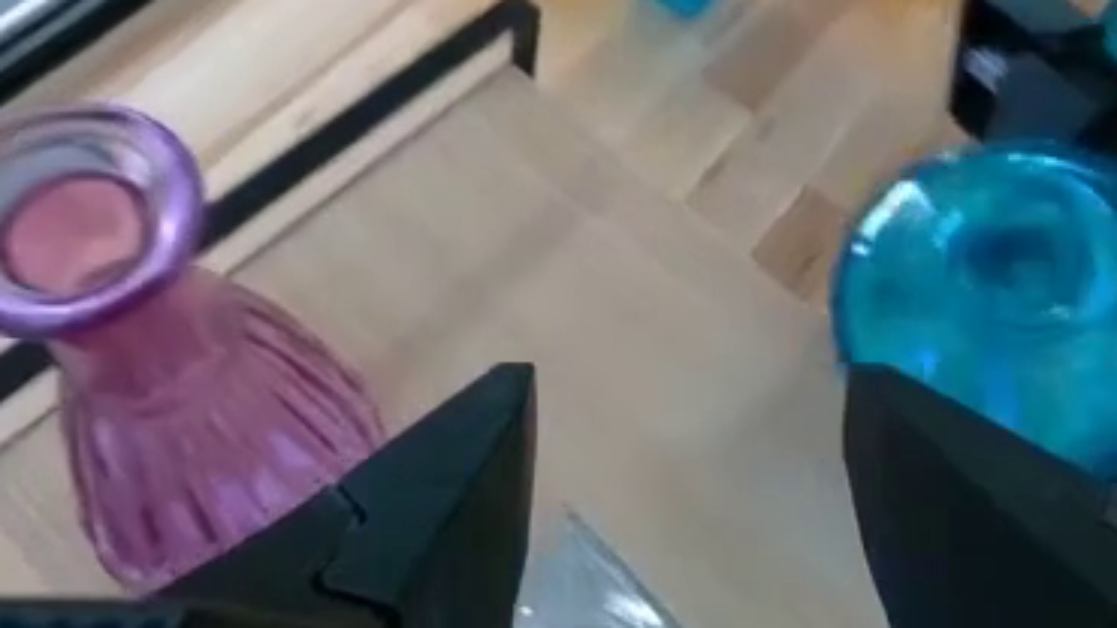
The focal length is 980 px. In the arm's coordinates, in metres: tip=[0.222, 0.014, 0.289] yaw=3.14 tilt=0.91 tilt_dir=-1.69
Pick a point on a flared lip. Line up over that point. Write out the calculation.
Flared lip: pixel (28, 315)
Going straight down, the gripper lands at: (605, 576)
Gap right in the picture ≈ -0.082 m
Gap up in the picture ≈ 0.015 m
Picture right, in the arm's axes = (cos(yaw), sin(yaw)) = (cos(3.14), sin(3.14)) = (-1.000, 0.002)
Picture up, in the arm's axes = (-sin(yaw), cos(yaw)) = (-0.002, -1.000)
Move = gap right × picture right + gap up × picture up = -0.082 × (-1.000, 0.002) + 0.015 × (-0.002, -1.000) = (0.082, -0.015) m
Goal = tip + move = (0.222, 0.014) + (0.082, -0.015) = (0.304, -0.001) m
Distance to move = √(0.082² + (-0.015)²) = 0.083 m
Lined up before moving (within 0.02 m)? 0.083 ≥ 0.02, so no
